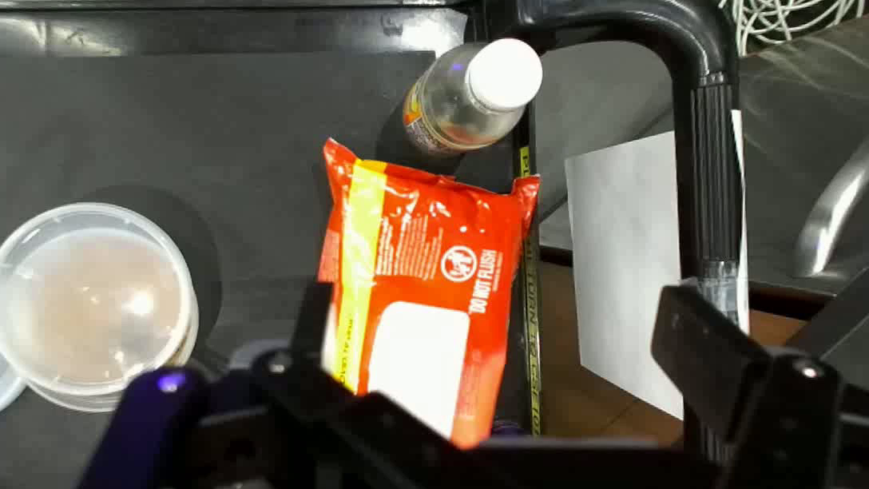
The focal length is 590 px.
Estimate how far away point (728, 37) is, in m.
0.34
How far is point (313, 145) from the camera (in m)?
0.42
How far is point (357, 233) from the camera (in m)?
0.38
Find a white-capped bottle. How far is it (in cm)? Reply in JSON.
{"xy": [473, 92], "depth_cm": 29.9}
